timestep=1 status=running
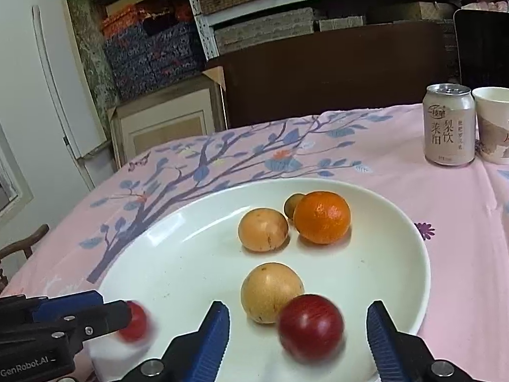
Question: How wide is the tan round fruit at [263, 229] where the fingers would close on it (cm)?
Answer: 4.5cm

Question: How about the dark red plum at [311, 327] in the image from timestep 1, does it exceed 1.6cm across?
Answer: yes

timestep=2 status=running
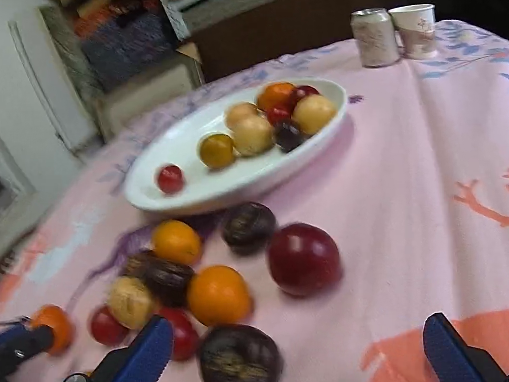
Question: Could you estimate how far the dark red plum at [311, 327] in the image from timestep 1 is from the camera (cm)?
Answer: 15.9cm

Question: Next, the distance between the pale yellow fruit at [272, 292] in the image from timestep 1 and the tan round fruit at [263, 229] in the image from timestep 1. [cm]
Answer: 8.0cm

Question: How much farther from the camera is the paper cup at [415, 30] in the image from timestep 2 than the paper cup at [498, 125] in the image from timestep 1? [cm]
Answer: 8.2cm

